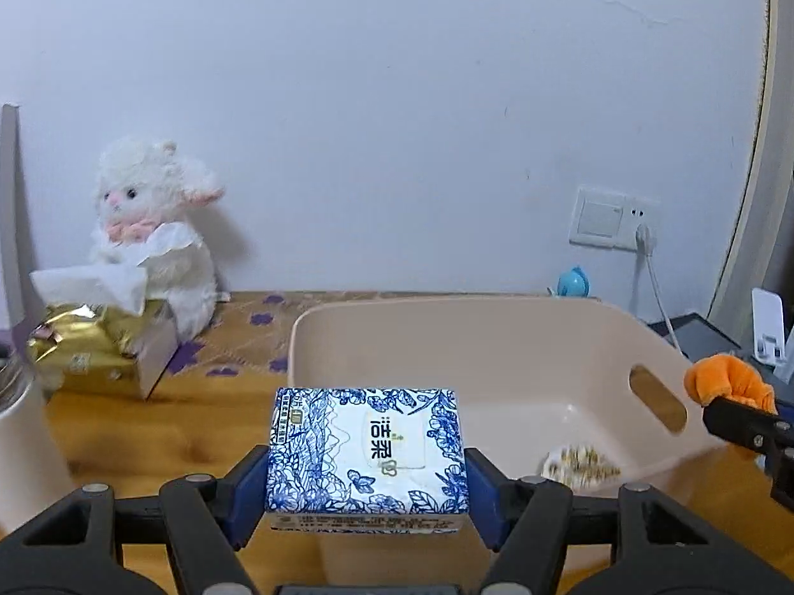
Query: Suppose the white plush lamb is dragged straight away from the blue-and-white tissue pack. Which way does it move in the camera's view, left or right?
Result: left
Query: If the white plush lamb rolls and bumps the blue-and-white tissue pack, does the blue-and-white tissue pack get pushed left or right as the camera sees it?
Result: right
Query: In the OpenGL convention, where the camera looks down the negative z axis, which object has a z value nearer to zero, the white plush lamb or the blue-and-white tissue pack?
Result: the blue-and-white tissue pack
